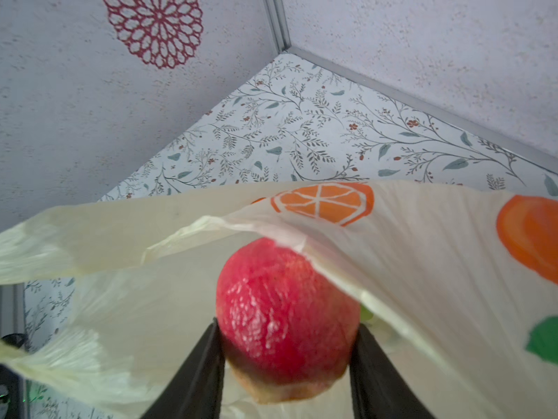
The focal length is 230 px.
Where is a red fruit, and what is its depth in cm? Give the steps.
Position in the image: (289, 320)
Endpoints: (219, 277), (338, 378)
Size in the image = √((338 − 219)² + (378 − 277)²) = 156 px
Real size ≈ 5.1 cm
Depth = focal length × real size ÷ size in the image = 230 × 5.1 ÷ 156 = 7.5 cm
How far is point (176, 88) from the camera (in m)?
0.536
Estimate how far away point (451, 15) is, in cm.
31.6
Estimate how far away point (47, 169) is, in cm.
47.2
